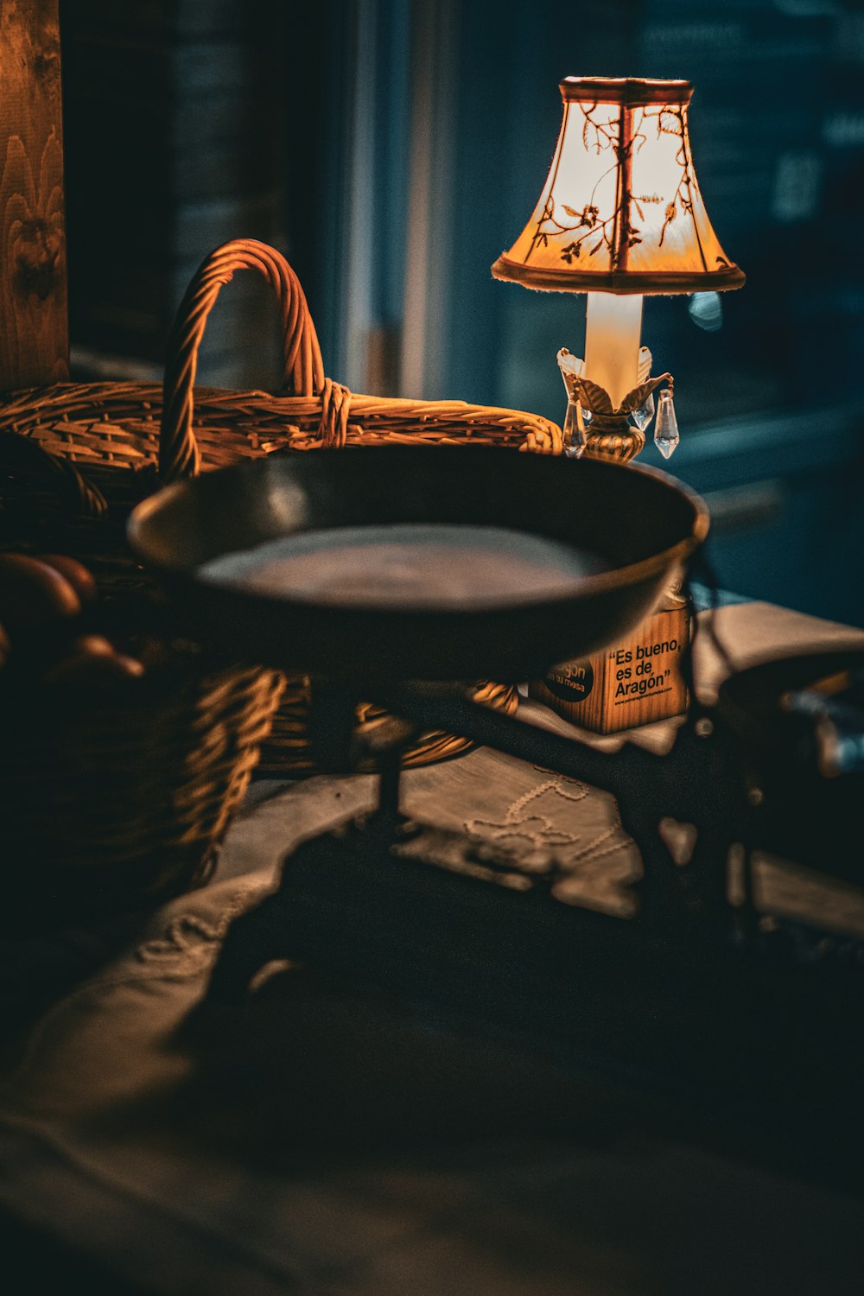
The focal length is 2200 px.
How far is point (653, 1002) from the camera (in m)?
1.00
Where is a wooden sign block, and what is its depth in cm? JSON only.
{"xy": [623, 678], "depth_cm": 125.0}
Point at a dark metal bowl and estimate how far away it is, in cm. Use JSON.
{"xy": [420, 492], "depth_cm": 105.4}
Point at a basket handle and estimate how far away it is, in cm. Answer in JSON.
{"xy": [193, 332], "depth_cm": 106.3}
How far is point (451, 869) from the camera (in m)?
1.07
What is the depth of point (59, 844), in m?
1.02
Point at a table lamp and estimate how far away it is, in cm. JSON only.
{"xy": [622, 258], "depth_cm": 119.9}
